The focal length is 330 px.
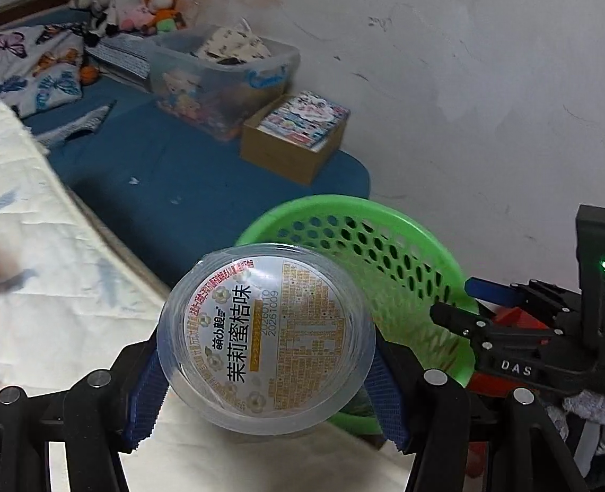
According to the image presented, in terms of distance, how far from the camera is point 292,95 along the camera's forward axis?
93.9 cm

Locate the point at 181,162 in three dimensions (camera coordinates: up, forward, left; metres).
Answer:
(0.219, 0.799, 0.317)

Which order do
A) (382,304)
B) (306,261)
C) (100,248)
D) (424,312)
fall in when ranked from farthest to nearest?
(382,304), (424,312), (100,248), (306,261)

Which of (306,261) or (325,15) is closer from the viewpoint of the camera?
(306,261)

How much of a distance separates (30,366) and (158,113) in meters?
0.979

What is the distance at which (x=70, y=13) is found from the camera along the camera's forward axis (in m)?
0.937

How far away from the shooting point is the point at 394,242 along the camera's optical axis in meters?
0.412

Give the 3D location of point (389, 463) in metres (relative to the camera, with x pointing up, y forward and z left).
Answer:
(-0.148, 0.183, -0.064)

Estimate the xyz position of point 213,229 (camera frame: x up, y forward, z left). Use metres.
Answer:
(0.035, 0.689, 0.192)

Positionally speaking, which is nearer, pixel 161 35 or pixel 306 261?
pixel 306 261

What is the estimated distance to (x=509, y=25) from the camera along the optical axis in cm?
51.8

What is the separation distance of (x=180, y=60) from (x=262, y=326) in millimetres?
913

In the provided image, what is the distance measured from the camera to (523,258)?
0.826m

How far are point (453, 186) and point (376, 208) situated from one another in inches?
23.07

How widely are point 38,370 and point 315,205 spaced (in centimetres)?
32.6

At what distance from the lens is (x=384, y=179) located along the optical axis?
3.221 ft

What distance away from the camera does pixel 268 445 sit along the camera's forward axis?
178mm

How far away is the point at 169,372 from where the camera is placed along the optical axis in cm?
8.8

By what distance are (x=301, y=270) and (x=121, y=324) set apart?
16.7cm

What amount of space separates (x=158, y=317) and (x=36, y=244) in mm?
144

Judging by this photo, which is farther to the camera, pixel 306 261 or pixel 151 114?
pixel 151 114

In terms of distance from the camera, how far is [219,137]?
0.882 meters

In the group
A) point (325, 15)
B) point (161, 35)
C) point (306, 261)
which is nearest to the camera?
point (306, 261)
